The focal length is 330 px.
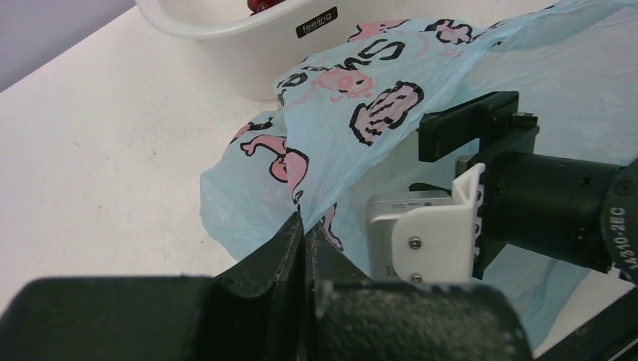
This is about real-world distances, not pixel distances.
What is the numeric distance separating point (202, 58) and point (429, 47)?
14.62 inches

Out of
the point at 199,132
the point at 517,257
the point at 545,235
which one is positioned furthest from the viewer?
the point at 199,132

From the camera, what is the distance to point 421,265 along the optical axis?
0.466 feet

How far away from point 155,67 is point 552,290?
22.03 inches

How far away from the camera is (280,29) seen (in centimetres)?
30.3

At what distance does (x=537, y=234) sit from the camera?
16.9 centimetres

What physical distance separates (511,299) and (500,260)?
3.5cm

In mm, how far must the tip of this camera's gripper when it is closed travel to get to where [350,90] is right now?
76

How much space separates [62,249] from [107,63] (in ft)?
0.942

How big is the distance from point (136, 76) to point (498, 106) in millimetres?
489

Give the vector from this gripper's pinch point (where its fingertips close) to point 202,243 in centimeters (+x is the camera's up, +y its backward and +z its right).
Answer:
(-5.0, -22.3, -12.7)

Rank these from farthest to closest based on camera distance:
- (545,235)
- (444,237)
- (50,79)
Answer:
(50,79) → (545,235) → (444,237)

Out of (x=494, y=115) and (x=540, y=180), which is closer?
(x=540, y=180)

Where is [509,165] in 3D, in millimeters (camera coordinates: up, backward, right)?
(11, -177, 106)

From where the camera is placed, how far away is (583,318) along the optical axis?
0.279 meters

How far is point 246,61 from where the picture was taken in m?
0.337

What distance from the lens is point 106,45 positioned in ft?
1.695

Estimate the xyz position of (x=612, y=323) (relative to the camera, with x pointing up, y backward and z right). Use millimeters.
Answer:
(-118, -274, 250)

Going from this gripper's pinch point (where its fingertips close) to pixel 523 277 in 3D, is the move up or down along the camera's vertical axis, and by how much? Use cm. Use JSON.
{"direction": "down", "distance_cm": 6.7}

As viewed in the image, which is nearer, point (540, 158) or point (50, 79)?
point (540, 158)

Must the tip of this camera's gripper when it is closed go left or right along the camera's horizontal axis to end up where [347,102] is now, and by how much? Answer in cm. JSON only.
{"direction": "right", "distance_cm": 2.1}

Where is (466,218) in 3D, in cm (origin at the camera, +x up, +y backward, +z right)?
(-1.4, -13.6, 6.3)

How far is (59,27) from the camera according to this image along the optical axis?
0.511 metres

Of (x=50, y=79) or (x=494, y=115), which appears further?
(x=50, y=79)

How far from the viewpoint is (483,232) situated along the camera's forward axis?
0.181 metres

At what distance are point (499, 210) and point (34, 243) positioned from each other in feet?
1.739

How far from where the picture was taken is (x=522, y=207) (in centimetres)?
16.9
